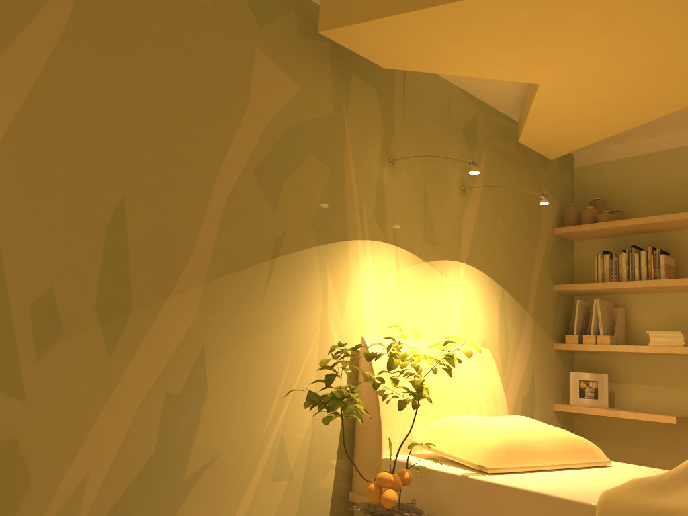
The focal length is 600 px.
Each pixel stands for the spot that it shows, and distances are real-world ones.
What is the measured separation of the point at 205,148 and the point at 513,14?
51.7 inches

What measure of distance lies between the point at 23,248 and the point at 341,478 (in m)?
1.62

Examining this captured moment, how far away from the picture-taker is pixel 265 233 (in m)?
2.46

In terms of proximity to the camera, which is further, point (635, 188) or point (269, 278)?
point (635, 188)

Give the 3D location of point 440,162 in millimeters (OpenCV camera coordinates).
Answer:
(538, -535, 3327)

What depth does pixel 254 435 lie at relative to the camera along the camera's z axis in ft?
7.72

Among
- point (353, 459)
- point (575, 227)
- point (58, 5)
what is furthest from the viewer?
point (575, 227)

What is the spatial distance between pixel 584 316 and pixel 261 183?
2.65 m

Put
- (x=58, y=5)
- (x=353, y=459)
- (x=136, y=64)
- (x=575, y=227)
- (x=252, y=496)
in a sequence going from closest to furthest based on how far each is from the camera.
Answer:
(x=58, y=5)
(x=136, y=64)
(x=252, y=496)
(x=353, y=459)
(x=575, y=227)

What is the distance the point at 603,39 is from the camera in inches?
97.5

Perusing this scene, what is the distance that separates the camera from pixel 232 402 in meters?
2.30

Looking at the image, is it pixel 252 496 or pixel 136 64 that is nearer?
pixel 136 64

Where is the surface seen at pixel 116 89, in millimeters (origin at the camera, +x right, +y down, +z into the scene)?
(-792, -589, 2076)

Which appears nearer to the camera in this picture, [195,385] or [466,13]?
[195,385]

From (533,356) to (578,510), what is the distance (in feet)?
6.60

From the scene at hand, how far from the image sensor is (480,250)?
3.53 metres

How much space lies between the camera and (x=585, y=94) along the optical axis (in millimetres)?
2965

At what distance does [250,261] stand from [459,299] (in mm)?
1407

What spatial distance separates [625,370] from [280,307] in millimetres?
2650

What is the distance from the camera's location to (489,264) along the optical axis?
358 cm

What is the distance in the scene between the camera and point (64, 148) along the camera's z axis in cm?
194

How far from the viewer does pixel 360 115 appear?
2912mm

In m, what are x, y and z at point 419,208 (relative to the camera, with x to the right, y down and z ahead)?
(0.40, -0.26, 3.17)
